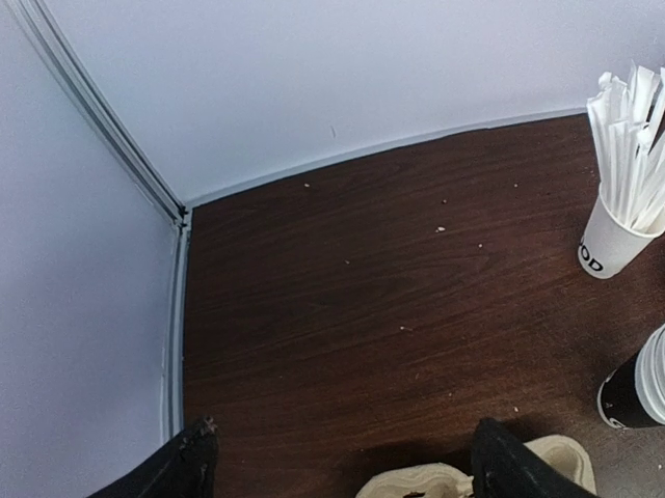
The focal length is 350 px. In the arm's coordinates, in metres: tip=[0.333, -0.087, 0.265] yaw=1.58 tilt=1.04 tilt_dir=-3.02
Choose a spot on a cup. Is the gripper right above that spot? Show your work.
Cup: pixel (610, 244)
Where the gripper would land: (392, 460)
Error right in the picture: about 0.253 m
Error up in the picture: about 0.174 m
Picture right, in the arm's axes = (cos(yaw), sin(yaw)) = (cos(1.58), sin(1.58)) = (-0.009, 1.000)
Picture up, in the arm's axes = (-sin(yaw), cos(yaw)) = (-1.000, -0.009)
Move = error right * picture right + error up * picture up = 0.253 * (-0.009, 1.000) + 0.174 * (-1.000, -0.009) = (-0.176, 0.251) m
New position = tip + move = (0.333, -0.087) + (-0.176, 0.251) = (0.157, 0.164) m
Length of the move = sqrt((-0.176)^2 + 0.251^2) = 0.307 m
Lined up (within 0.02 m)? 0.307 >= 0.02, so no
